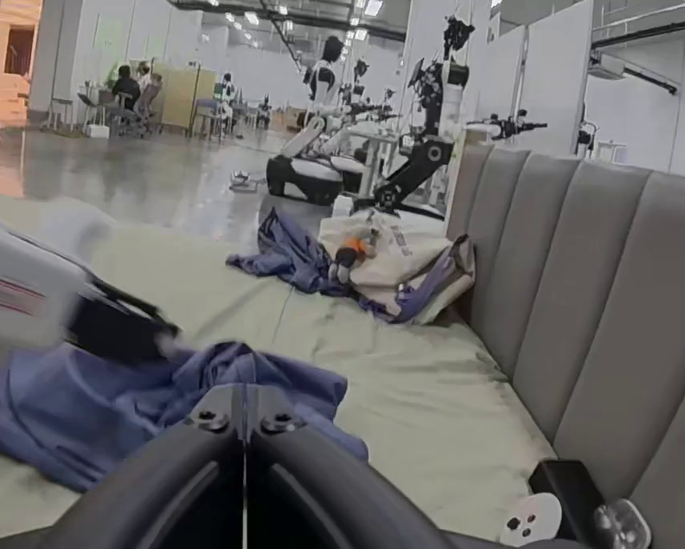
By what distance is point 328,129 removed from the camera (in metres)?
4.350

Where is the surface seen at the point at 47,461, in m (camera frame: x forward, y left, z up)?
(0.325, 0.246, -0.177)

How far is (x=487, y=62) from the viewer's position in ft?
12.472

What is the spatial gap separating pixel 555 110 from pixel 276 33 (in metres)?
5.568

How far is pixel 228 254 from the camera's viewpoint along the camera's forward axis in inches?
39.66

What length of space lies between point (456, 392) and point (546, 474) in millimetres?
207

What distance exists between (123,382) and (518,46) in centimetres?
363.5

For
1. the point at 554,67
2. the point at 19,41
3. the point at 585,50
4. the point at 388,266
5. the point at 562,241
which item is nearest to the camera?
the point at 562,241

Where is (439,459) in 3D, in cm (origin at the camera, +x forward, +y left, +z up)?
(49.3, -11.5, -20.9)

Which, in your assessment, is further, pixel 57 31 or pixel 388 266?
pixel 57 31

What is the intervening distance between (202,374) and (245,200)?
3.697 metres

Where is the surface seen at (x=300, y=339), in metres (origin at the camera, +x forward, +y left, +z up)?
(0.701, 0.062, -0.101)

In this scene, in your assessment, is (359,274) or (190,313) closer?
(190,313)

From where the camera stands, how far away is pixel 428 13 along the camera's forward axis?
17.961 feet

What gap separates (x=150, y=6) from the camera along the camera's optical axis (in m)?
6.182

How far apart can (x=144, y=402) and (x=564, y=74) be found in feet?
9.381

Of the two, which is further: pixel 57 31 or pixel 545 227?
pixel 57 31

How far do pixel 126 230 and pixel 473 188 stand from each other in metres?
0.803

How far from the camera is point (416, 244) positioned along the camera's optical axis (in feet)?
3.090

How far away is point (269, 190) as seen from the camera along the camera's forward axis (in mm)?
4267

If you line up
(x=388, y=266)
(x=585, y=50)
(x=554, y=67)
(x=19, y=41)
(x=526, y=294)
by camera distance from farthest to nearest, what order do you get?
(x=19, y=41)
(x=554, y=67)
(x=585, y=50)
(x=388, y=266)
(x=526, y=294)

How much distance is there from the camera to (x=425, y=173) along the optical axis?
2.628 meters

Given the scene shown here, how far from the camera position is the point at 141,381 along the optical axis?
426 mm
